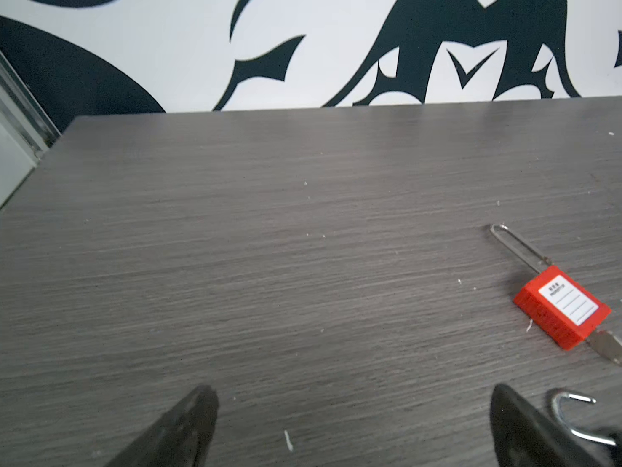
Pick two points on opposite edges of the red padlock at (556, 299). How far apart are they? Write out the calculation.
Real size ≈ 4.1 cm
Edge pixels: (537, 324), (573, 280)
Size in the image = sqrt((573 - 537)^2 + (324 - 280)^2) = 57 px
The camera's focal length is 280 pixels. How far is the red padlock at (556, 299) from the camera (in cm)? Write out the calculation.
Distance from the camera = focal length * real size / size in the image = 280 * 4.1 / 57 = 20.1 cm
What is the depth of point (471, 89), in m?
0.46
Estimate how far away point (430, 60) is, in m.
0.42
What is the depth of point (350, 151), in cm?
34.7
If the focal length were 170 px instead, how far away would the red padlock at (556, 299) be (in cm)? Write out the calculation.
Distance from the camera = focal length * real size / size in the image = 170 * 4.1 / 57 = 12.2 cm
